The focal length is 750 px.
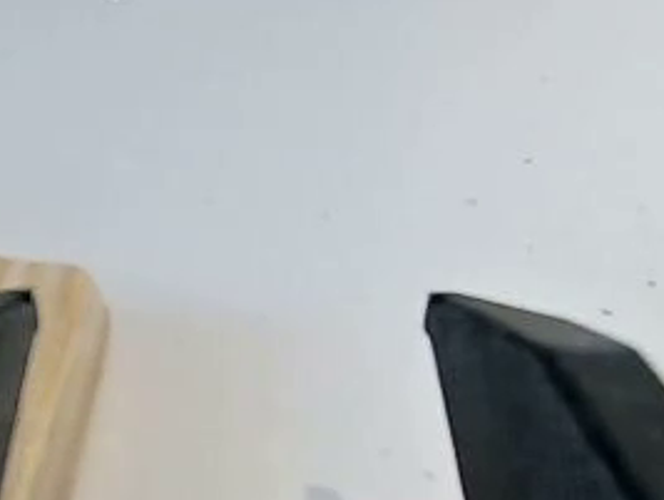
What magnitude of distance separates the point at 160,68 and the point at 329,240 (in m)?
0.087

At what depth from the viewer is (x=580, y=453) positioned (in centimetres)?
6.7

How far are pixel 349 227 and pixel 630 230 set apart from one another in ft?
0.190

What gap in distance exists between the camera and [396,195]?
0.579ft

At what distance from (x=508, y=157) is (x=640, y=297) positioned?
48 millimetres

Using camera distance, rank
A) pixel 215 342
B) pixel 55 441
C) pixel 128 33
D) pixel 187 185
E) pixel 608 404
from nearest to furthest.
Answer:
pixel 608 404 < pixel 55 441 < pixel 215 342 < pixel 187 185 < pixel 128 33

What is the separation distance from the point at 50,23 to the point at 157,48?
0.041 meters

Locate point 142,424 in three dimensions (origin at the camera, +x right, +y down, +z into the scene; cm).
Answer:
(-3.2, 3.0, 12.5)

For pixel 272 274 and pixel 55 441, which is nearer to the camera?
pixel 55 441

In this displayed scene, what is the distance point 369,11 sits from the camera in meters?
0.244

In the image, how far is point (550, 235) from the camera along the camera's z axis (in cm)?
16.9

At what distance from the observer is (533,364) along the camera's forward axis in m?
0.076

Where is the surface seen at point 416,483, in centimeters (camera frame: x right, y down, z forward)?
(1.3, 3.7, 12.1)

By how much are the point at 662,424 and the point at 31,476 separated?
81 millimetres

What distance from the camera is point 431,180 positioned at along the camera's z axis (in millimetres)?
181

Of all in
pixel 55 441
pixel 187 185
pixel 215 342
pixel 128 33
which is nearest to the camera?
pixel 55 441

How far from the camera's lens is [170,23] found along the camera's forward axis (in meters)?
0.235

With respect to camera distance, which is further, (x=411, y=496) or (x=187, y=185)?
(x=187, y=185)

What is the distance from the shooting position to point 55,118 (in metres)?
0.194

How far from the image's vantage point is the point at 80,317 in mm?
124

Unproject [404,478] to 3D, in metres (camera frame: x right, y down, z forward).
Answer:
(0.011, 0.036, 0.122)

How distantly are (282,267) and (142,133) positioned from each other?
6.1cm

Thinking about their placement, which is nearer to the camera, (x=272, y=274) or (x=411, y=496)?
(x=411, y=496)
